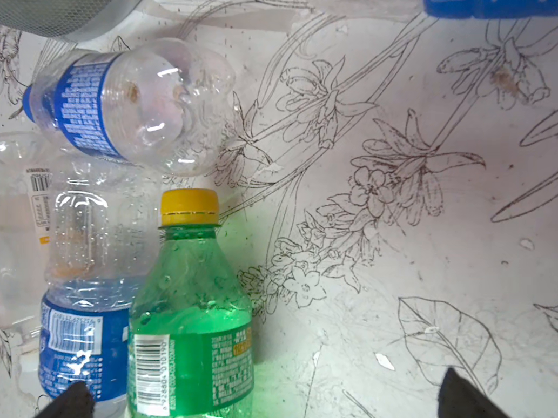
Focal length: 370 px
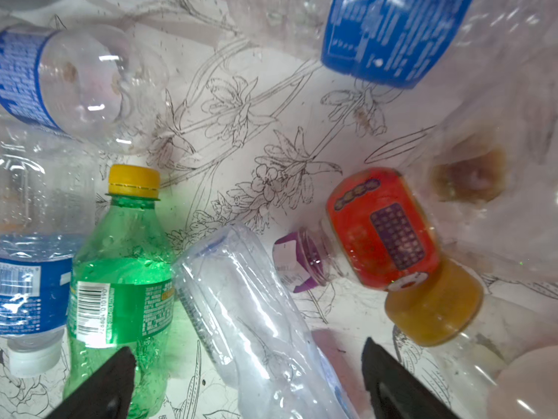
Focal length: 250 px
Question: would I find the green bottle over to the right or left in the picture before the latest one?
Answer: Left.

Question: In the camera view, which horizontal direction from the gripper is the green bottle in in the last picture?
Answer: Left.

